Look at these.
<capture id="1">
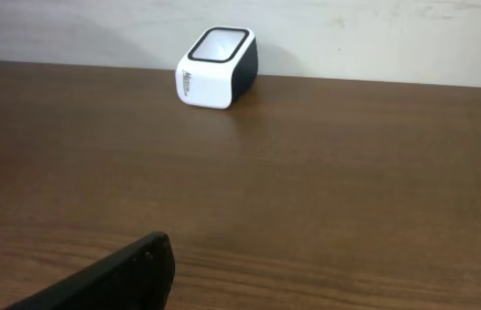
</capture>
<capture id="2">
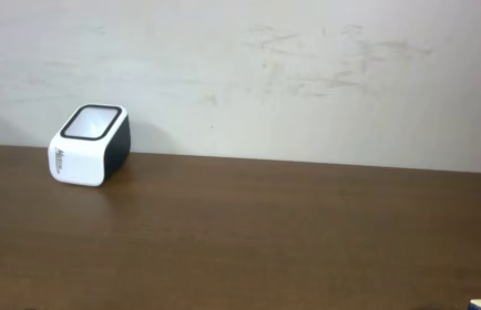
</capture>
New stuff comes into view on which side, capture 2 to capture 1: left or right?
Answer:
Left.
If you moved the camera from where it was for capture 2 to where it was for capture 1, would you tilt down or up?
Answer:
Down.
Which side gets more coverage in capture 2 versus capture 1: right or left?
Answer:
Right.
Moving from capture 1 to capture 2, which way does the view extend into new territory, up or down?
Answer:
Up.
